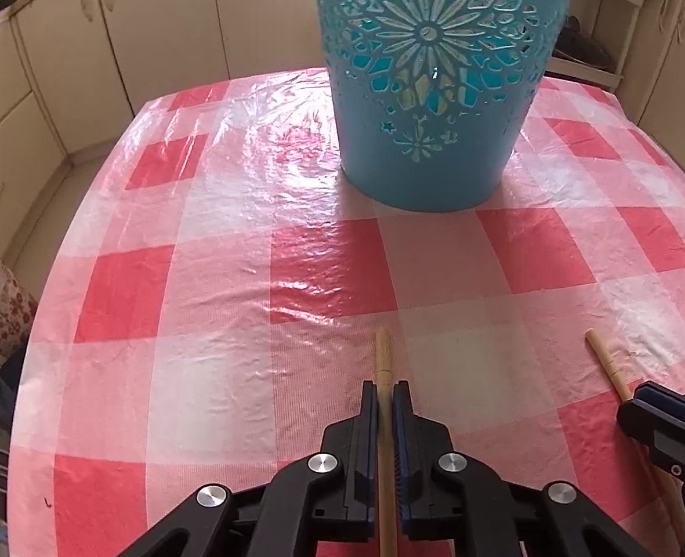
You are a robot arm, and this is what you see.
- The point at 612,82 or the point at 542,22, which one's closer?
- the point at 542,22
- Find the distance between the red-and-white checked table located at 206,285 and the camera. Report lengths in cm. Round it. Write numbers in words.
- sixteen centimetres
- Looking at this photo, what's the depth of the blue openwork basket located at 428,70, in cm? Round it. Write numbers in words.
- twelve centimetres
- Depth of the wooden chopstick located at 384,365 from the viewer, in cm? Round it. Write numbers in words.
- thirteen centimetres
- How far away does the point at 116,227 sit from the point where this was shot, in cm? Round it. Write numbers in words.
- nineteen centimetres
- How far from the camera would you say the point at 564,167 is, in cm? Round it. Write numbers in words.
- twenty-one centimetres
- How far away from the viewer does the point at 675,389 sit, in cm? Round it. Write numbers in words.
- eleven centimetres
